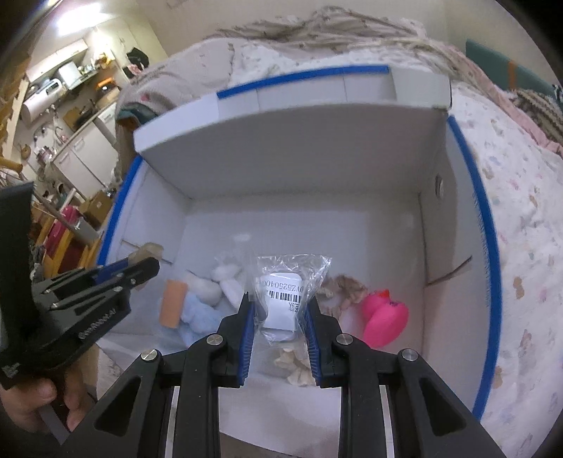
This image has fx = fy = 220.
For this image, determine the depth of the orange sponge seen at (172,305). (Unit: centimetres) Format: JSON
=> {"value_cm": 20}
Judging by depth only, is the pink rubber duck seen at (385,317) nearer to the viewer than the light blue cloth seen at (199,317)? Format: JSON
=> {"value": true}
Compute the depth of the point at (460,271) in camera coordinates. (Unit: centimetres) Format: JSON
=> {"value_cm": 12}
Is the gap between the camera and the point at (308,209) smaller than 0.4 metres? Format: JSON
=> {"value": true}
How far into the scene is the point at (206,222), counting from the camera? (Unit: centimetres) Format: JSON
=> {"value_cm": 30}
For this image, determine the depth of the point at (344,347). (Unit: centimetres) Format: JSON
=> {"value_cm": 7}
